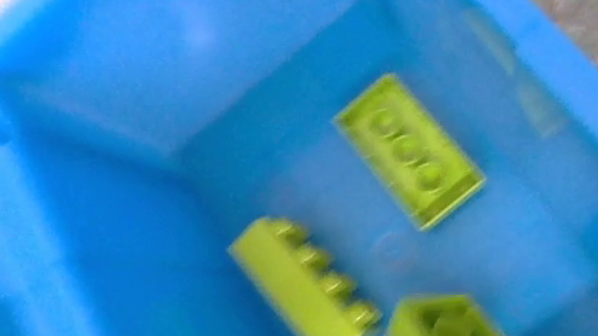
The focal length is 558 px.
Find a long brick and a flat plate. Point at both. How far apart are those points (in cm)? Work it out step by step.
Long brick: pixel (305, 290), depth ≈ 21.8 cm
Flat plate: pixel (409, 151), depth ≈ 23.8 cm
Offset in the image plane ≈ 7.1 cm
Depth offset = 23.8 - 21.8 = 2.0 cm
Straight-line distance = √(offset in the image plane² + depth offset²) = √(7.1² + 2.0²) = 7.4 cm
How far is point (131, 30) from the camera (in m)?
0.208
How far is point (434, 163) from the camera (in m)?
0.233
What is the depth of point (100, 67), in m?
0.213
